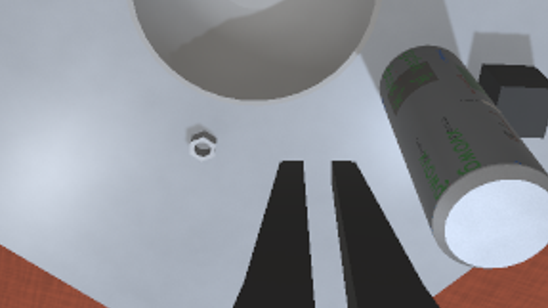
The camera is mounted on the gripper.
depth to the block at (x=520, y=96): 12.5 inches
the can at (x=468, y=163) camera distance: 9.1 inches
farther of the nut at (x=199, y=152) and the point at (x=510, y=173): the nut at (x=199, y=152)
